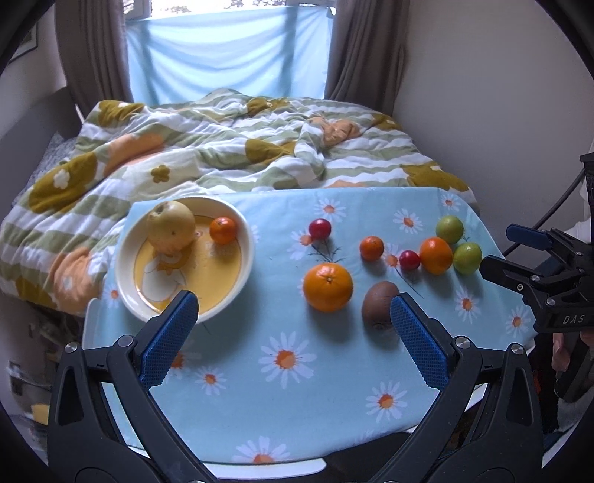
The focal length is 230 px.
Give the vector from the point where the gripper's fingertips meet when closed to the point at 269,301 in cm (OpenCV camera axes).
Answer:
(-3.1, 5.6, 14.0)

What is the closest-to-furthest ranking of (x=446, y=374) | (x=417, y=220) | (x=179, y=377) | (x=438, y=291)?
(x=446, y=374) < (x=179, y=377) < (x=438, y=291) < (x=417, y=220)

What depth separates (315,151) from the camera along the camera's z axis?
0.752 meters

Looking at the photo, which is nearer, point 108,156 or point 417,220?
point 417,220

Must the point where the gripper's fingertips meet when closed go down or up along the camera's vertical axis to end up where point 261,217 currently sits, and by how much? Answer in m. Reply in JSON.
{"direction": "up", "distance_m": 0.050}

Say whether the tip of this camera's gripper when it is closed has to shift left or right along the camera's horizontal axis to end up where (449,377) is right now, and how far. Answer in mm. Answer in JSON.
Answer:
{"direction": "right", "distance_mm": 50}

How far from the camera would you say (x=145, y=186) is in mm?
604

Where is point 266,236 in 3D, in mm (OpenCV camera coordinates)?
(-42, 13, 333)

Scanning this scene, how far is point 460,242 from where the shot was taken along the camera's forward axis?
1.163 feet

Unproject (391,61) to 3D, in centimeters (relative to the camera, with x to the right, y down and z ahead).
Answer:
(58.7, -102.0, 104.0)

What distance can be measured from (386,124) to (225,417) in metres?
1.245

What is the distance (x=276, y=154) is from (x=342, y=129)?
0.363m

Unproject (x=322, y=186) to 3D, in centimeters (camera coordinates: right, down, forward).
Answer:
(8.1, -12.5, 69.2)

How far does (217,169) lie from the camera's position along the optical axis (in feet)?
2.308

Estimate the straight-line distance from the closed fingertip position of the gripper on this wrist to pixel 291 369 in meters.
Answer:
0.151

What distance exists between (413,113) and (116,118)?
151.6 cm

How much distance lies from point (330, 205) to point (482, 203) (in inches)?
31.54

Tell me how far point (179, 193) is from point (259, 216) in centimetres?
40.9

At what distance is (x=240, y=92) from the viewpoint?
1.189 m

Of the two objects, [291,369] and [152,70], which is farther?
[152,70]

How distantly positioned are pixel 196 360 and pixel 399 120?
1506 millimetres

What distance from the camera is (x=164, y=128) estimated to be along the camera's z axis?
71.2cm

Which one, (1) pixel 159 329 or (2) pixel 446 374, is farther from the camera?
(1) pixel 159 329

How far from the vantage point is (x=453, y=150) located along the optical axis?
0.839 metres

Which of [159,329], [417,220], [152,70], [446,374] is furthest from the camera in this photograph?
[152,70]

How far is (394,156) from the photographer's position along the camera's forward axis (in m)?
0.824

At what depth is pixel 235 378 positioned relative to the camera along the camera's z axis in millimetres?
205
